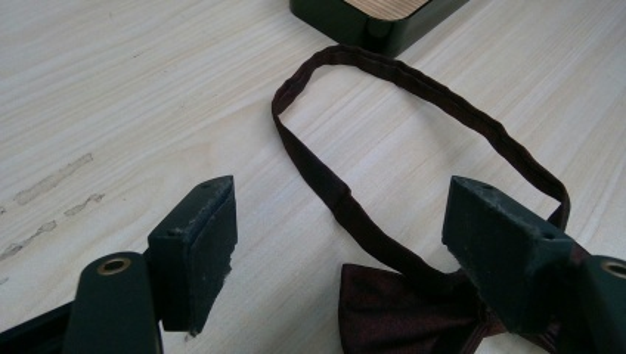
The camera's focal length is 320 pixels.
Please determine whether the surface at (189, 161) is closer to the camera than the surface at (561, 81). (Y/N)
Y

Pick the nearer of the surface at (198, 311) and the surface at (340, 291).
surface at (198, 311)

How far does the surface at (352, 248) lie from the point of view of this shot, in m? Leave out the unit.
0.148

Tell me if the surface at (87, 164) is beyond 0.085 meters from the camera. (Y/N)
Y

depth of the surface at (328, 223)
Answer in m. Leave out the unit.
0.154

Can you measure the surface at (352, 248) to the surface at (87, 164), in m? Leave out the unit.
0.142

